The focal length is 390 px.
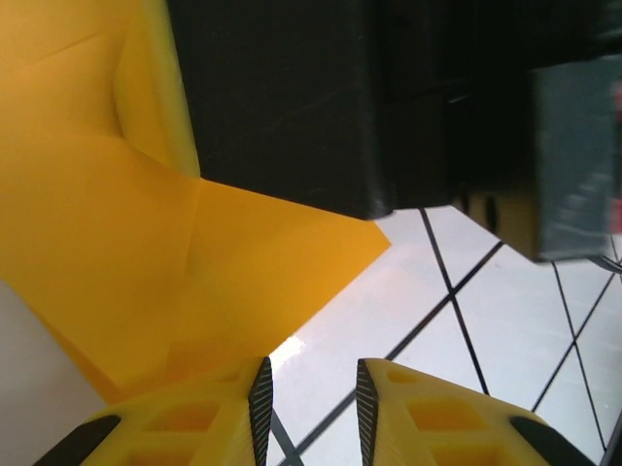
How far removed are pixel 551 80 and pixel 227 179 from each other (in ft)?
0.166

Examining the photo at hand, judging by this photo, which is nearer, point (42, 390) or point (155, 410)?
point (155, 410)

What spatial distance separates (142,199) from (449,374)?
0.496 ft

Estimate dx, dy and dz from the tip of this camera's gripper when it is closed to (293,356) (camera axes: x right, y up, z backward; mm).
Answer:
(-7, -6, -34)

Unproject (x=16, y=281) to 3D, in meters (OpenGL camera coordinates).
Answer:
(-0.066, -0.010, -0.086)

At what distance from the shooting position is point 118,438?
2.26 inches

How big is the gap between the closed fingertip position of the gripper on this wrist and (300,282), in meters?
0.042

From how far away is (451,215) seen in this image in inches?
7.10

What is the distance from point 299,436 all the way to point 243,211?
78 mm

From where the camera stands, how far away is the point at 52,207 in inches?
3.56

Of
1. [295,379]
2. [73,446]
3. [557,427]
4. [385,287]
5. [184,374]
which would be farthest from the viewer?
[557,427]

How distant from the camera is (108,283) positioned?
0.097 metres

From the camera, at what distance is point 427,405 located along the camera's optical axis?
0.070 metres

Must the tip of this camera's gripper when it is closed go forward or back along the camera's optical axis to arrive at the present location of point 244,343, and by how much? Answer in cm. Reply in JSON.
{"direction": "forward", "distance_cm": 2.5}

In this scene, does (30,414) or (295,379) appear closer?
(30,414)

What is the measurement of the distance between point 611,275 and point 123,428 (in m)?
0.359

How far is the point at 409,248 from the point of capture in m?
0.163

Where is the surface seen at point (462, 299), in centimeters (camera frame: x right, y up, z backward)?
(7.3, -3.1, -18.4)

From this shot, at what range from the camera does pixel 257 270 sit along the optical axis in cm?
12.2

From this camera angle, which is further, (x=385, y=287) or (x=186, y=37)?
(x=385, y=287)

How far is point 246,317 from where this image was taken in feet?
0.391

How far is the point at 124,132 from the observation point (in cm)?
9.7

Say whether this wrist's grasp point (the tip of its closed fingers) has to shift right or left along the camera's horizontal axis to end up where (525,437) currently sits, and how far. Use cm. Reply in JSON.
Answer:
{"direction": "right", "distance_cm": 3.1}

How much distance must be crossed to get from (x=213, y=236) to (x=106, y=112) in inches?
1.68

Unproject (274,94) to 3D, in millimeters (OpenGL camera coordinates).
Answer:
(-6, 24, -64)

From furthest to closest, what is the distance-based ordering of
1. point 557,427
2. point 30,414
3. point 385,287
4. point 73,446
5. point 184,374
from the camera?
point 557,427 > point 385,287 > point 184,374 > point 30,414 > point 73,446
